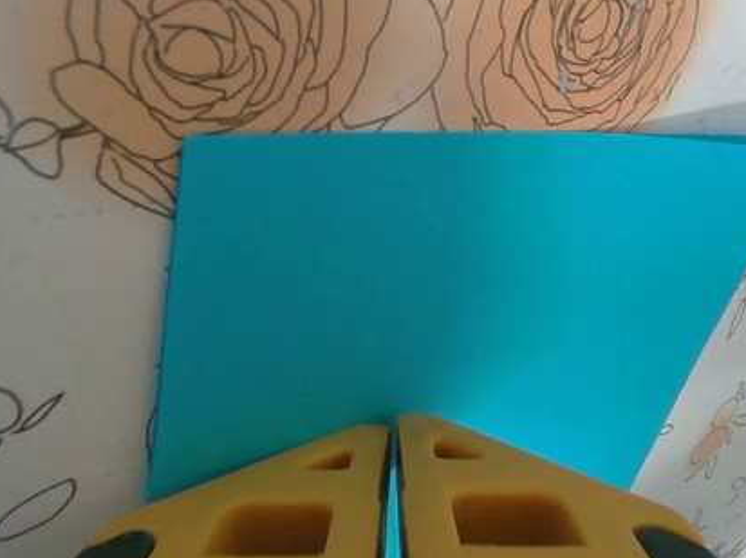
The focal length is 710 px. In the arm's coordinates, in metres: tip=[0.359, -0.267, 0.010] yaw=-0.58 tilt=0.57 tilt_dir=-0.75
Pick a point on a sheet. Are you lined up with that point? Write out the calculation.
Sheet: at (475, 288)
Going straight down, the gripper lands at: (385, 445)
Error right in the picture ≈ 0.011 m
Error up in the picture ≈ 0.023 m
Picture right, in the arm's axes = (cos(yaw), sin(yaw)) = (cos(-0.58), sin(-0.58)) = (0.836, -0.548)
Picture up, in the arm's axes = (-sin(yaw), cos(yaw)) = (0.548, 0.836)
Move = error right × picture right + error up × picture up = 0.011 × (0.836, -0.548) + 0.023 × (0.548, 0.836) = (0.022, 0.013) m
Target = tip + move = (0.359, -0.267) + (0.022, 0.013) = (0.381, -0.254) m
Distance to move = √(0.022² + 0.013²) = 0.026 m
Lined up (within 0.02 m)? 0.026 ≥ 0.02, so no
